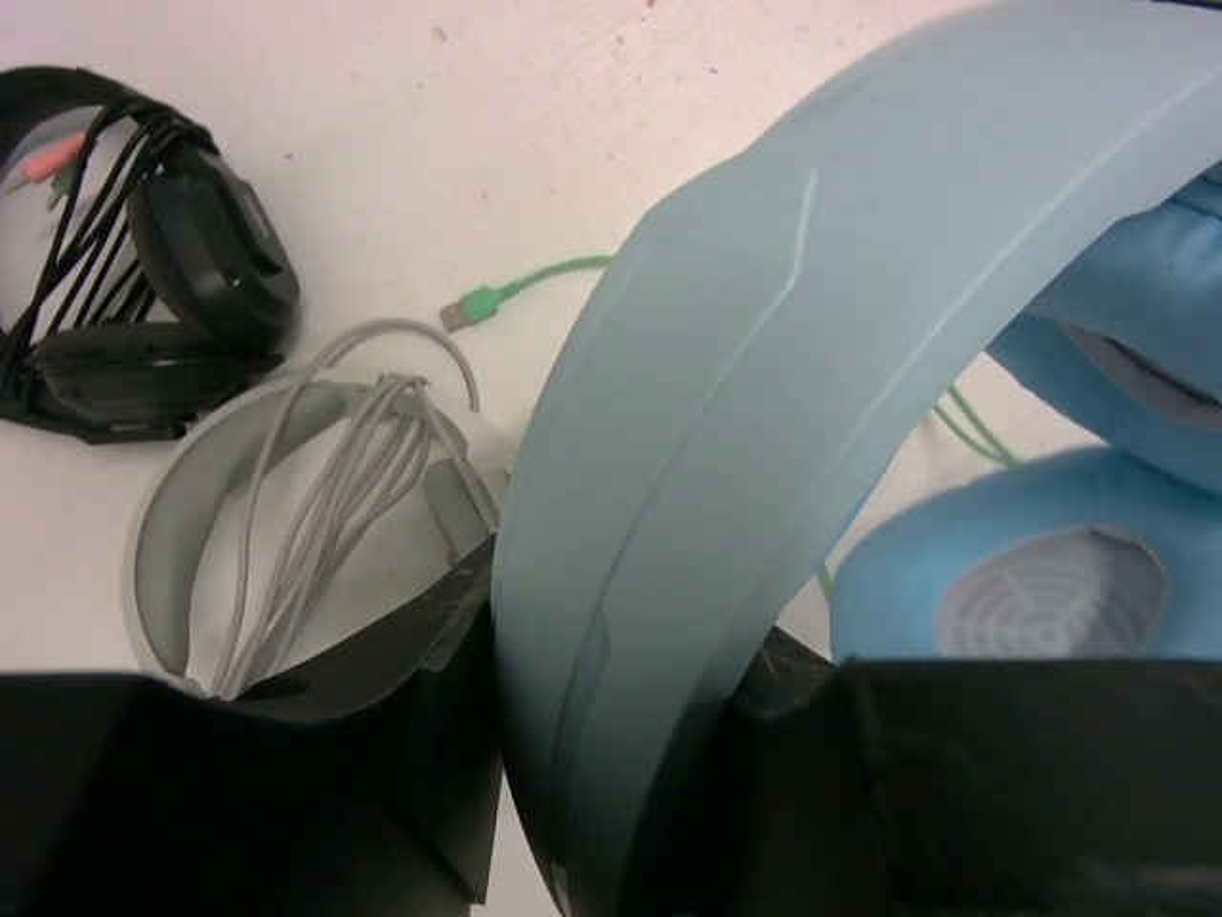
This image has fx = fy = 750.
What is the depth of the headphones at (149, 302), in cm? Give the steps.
True size ≈ 15.3 cm
Opposite edges: (149, 100), (149, 438)
Size in the image = 438 - 100 = 338 px
Depth = focal length · true size / size in the image = 750 · 15.3 / 338 = 33.9 cm
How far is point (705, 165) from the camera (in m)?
0.379
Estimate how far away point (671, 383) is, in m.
0.075
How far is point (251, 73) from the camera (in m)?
0.374
